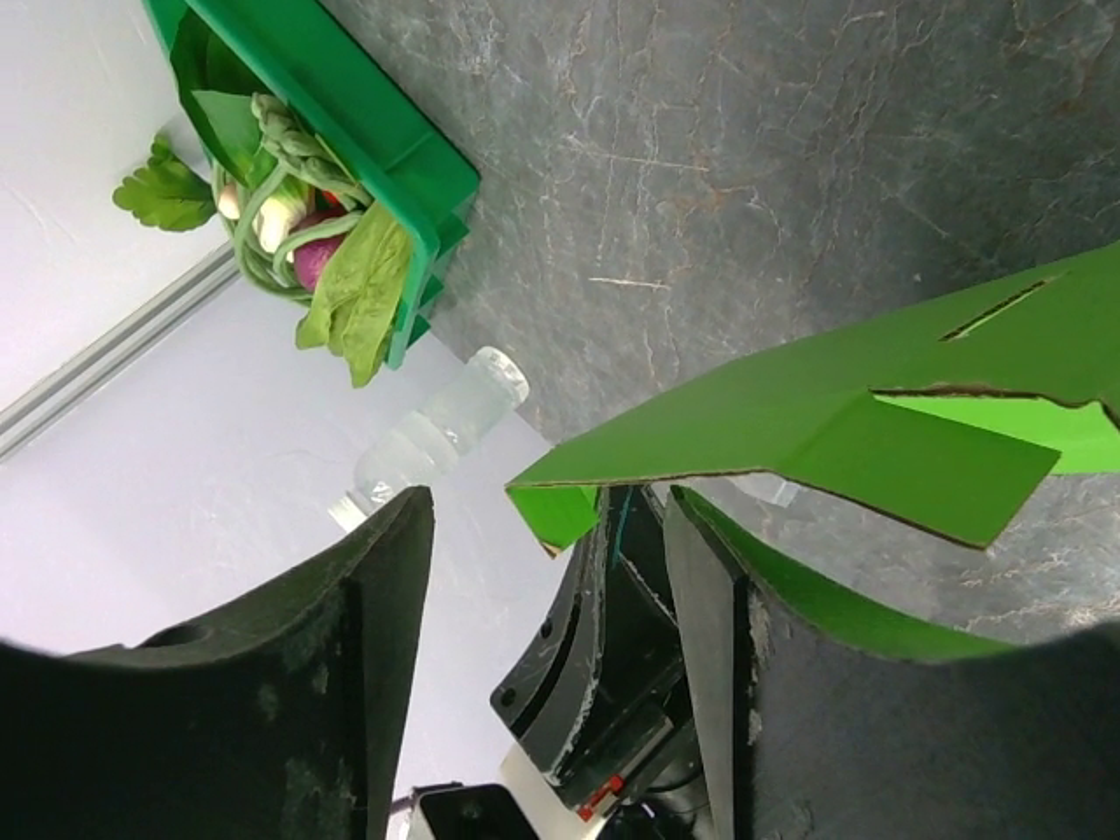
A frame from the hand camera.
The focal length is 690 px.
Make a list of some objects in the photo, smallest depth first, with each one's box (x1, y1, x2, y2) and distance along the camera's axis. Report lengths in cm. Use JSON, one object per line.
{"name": "green plastic crate", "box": [145, 0, 480, 368], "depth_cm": 38.4}
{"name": "green leafy vegetable", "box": [191, 89, 275, 189], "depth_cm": 44.3}
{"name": "green leafy vegetable", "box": [170, 10, 266, 186], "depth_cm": 44.9}
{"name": "green leafy vegetable", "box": [296, 203, 411, 387], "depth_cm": 47.9}
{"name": "red onion", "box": [292, 208, 346, 292], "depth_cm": 55.3}
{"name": "clear plastic bottle", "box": [331, 346, 530, 530], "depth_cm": 60.0}
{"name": "green leafy vegetable", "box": [112, 135, 215, 231], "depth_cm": 63.0}

